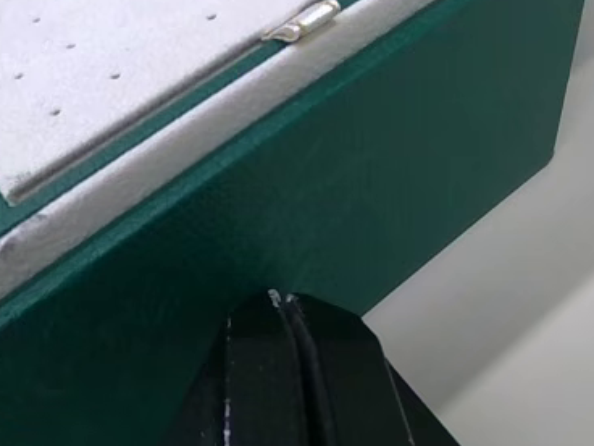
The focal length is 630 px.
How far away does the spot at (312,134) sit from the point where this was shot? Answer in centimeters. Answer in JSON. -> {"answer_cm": 8.9}
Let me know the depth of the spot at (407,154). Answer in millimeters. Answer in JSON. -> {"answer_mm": 107}
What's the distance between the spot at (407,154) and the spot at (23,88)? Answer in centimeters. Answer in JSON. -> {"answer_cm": 6.4}
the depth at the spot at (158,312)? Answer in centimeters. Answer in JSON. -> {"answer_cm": 8.6}
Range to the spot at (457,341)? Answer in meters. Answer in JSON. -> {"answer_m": 0.131}
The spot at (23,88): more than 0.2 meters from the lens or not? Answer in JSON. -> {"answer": false}
